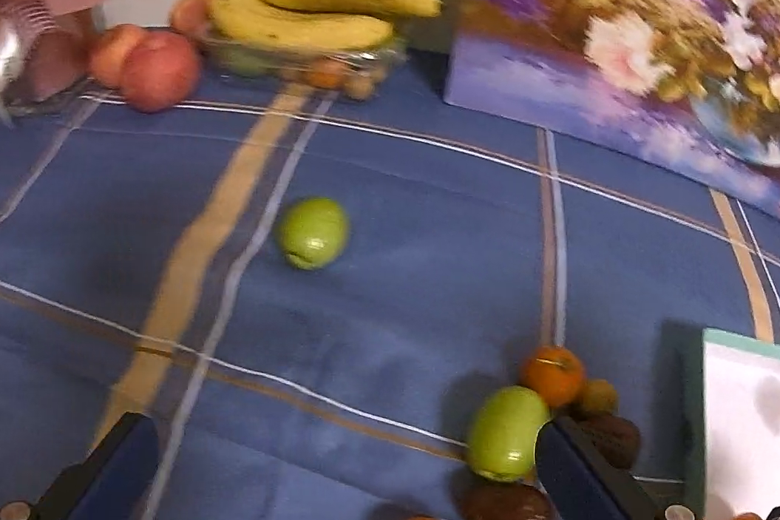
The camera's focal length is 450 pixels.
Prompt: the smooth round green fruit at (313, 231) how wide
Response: That'd be about 0.044 meters.

